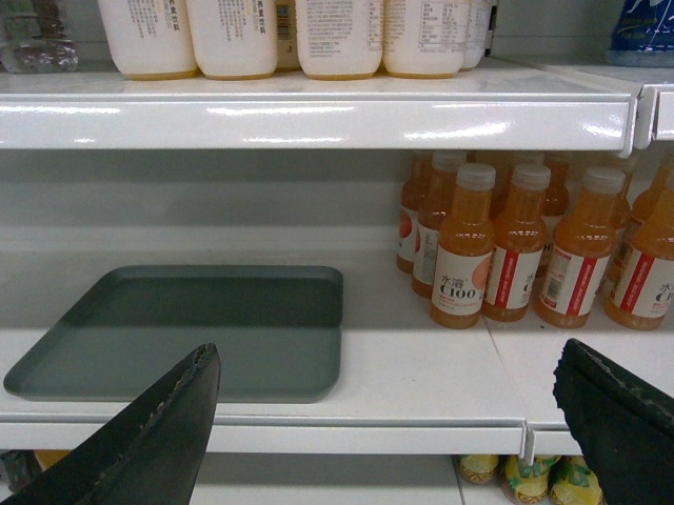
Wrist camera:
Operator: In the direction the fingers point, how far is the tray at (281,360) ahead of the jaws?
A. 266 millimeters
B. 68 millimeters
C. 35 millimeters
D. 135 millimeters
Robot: A
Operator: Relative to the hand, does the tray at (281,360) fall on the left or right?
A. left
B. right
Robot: A
